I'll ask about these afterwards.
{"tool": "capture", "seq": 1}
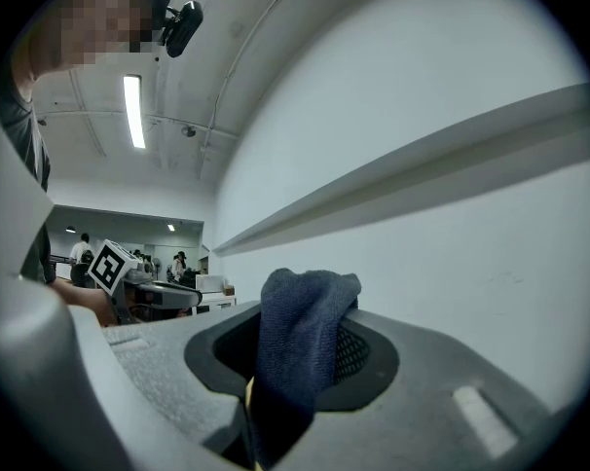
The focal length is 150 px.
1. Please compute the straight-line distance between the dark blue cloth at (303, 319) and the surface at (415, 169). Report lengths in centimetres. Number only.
60.4
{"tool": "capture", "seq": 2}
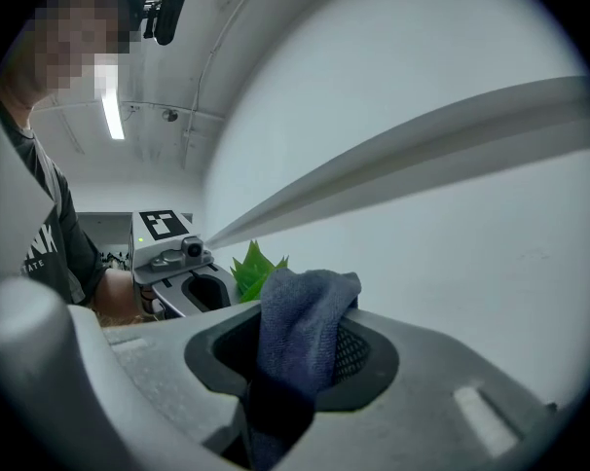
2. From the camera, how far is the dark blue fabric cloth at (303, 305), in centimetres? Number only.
8.4
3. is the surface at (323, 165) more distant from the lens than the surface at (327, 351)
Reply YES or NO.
YES
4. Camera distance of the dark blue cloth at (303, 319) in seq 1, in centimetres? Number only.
8.6
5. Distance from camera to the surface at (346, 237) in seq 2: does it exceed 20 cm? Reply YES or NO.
YES
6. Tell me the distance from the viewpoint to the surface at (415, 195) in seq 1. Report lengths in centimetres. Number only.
41.3
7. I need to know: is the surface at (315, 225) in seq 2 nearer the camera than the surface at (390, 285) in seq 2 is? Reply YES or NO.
NO
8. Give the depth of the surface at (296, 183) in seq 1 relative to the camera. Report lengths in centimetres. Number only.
68.4
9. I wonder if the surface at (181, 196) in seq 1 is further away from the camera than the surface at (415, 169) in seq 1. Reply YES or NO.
YES
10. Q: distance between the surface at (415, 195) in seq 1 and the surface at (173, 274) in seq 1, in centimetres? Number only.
446.2
